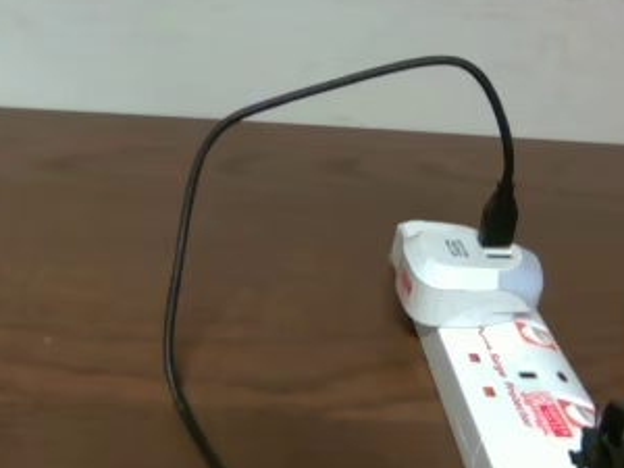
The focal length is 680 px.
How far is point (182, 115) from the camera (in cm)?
60.1
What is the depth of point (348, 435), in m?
0.307
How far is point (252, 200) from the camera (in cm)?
48.4
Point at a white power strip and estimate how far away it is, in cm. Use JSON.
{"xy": [518, 404], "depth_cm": 29.9}
